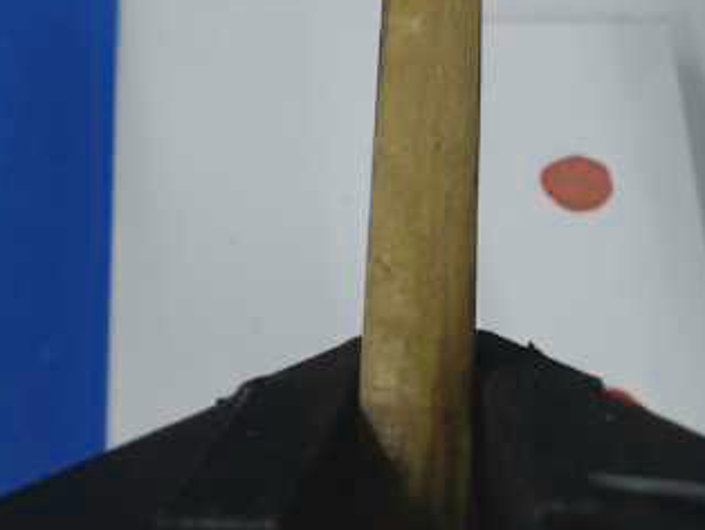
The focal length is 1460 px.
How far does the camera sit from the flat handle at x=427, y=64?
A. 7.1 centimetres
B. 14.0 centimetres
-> B. 14.0 centimetres
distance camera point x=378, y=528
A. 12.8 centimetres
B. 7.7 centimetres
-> A. 12.8 centimetres
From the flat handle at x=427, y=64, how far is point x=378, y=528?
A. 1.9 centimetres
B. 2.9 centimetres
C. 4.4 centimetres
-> C. 4.4 centimetres
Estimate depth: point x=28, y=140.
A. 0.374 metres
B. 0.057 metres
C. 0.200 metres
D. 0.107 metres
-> A. 0.374 metres
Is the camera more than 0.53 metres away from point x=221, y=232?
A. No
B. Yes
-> A. No
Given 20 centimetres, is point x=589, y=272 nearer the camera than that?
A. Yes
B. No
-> B. No
